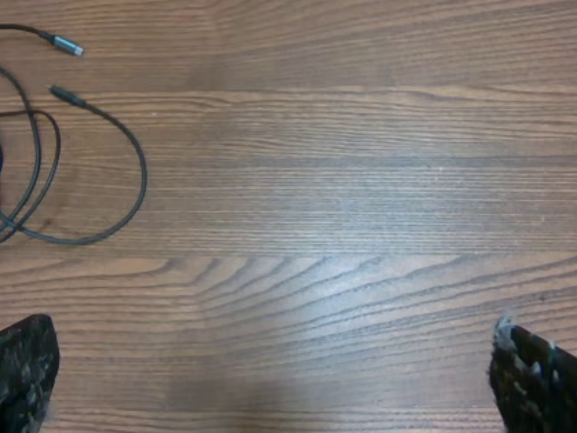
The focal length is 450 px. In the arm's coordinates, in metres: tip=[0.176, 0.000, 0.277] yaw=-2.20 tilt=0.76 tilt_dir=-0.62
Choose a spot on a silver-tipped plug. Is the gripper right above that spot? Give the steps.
Silver-tipped plug: at (64, 44)
Where the gripper would land: (280, 331)
Gap right in the image ≈ -0.217 m
Gap up in the image ≈ 0.268 m
Image right, in the arm's axes = (cos(yaw), sin(yaw)) = (cos(-2.20), sin(-2.20)) = (-0.589, -0.808)
Image up, in the arm's axes = (-sin(yaw), cos(yaw)) = (0.808, -0.589)
Move = gap right × image right + gap up × image up = -0.217 × (-0.589, -0.808) + 0.268 × (0.808, -0.589) = (0.344, 0.017) m
New position = tip + move = (0.176, 0.000) + (0.344, 0.017) = (0.520, 0.017) m
Distance to move = √(0.344² + 0.017²) = 0.344 m
Lined up (within 0.02 m)? 0.344 ≥ 0.02, so no
